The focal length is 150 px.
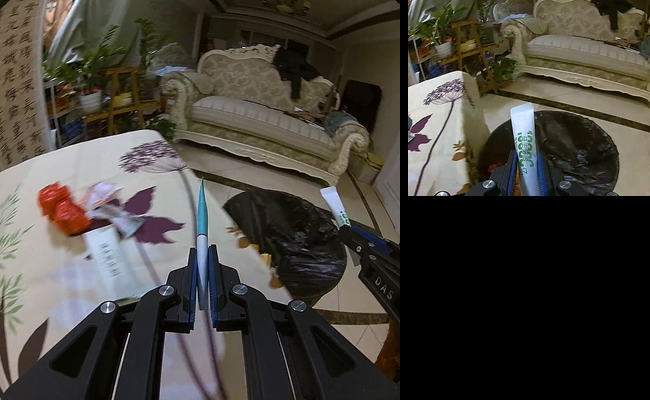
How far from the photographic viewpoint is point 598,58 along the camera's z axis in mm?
1261

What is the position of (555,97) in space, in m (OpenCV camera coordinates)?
(0.247, -0.005, 1.439)

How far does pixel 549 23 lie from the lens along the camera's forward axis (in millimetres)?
1880

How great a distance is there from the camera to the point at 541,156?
108mm

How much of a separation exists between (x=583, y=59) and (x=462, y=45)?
41.90 inches

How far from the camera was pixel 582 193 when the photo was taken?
0.208ft

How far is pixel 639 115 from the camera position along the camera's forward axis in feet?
3.837

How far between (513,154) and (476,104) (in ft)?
1.263

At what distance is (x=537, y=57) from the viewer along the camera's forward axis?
1.551 metres

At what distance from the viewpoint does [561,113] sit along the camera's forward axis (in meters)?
0.381

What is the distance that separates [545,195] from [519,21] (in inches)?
64.84

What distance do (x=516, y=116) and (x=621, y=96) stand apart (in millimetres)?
1647

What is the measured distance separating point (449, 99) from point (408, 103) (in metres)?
0.149

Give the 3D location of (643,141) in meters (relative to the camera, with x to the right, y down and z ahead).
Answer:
(0.904, 0.302, 0.921)

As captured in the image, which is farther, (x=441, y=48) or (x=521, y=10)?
(x=521, y=10)

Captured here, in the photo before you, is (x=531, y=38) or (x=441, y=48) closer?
(x=441, y=48)

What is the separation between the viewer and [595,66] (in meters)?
1.317

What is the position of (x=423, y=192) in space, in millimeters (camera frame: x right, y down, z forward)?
(-134, 113, 130)

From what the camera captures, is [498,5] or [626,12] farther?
[498,5]

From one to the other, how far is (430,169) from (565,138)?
0.311 metres

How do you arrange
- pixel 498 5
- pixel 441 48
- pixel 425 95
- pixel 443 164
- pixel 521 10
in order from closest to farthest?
pixel 443 164, pixel 425 95, pixel 441 48, pixel 498 5, pixel 521 10

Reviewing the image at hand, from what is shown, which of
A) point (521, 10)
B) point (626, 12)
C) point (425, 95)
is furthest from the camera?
point (521, 10)

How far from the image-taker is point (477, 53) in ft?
4.069
